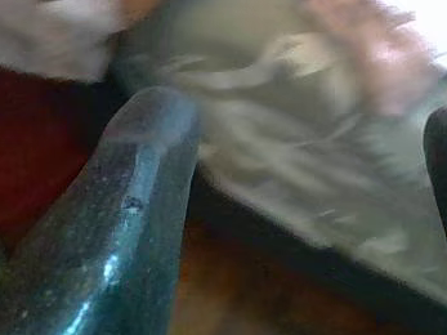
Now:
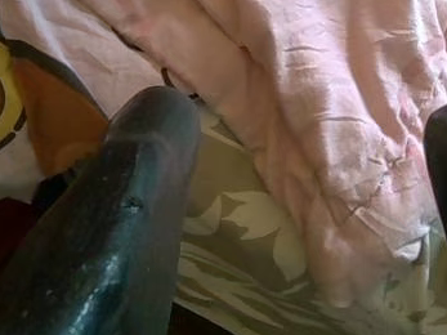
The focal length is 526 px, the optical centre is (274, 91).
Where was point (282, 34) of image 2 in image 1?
out of view
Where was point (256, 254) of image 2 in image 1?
[309, 92]
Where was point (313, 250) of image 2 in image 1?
[365, 66]
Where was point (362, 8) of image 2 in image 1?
out of view
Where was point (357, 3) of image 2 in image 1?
out of view
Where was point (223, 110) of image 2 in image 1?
out of view
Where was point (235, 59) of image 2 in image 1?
out of view
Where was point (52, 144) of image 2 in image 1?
out of view
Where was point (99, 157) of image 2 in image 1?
on the gripper
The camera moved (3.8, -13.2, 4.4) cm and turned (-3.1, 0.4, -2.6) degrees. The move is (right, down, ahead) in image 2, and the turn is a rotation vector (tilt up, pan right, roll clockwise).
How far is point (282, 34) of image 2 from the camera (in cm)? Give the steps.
Same point in image 1: out of view, so can't triangulate
Depth by eye ≈ 32.8 cm
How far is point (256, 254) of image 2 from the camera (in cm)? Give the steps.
Same point in image 1: (309, 92)
Lens distortion: small
Without the rotation = (309, 92) rotated by (3.1, -0.4, 2.6) degrees = (306, 65)
Parallax in y = 65 - 254 = -189 px
Pixels from centre = 65 - 91 = -26 px
Depth = (focal length · move down - pixels from centre · move ahead) / parallax = (526 · (-13.2) - (-26) · 4.4) / (-189) = (-6943.2 - (-114.4)) / (-189) = -6828.8 / (-189) = 36.1 cm
